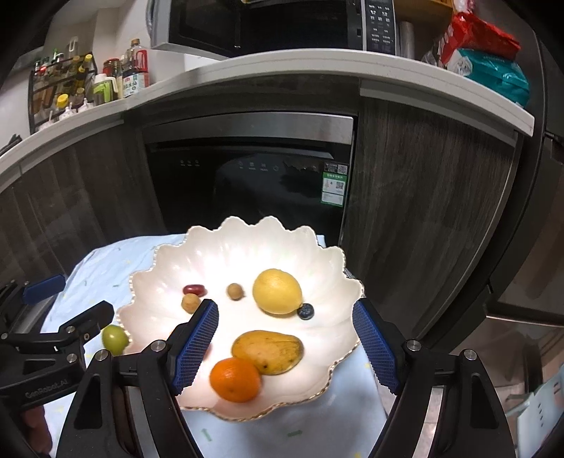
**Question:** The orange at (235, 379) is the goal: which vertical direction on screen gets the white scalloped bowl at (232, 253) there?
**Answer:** down

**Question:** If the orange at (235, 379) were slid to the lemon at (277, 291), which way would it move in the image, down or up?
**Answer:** up

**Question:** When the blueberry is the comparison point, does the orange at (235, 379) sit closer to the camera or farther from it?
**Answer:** closer

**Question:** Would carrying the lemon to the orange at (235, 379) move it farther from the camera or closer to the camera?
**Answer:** closer

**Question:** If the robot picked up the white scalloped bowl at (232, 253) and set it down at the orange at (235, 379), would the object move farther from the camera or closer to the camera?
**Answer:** closer

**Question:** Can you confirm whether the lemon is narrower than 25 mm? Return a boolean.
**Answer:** false

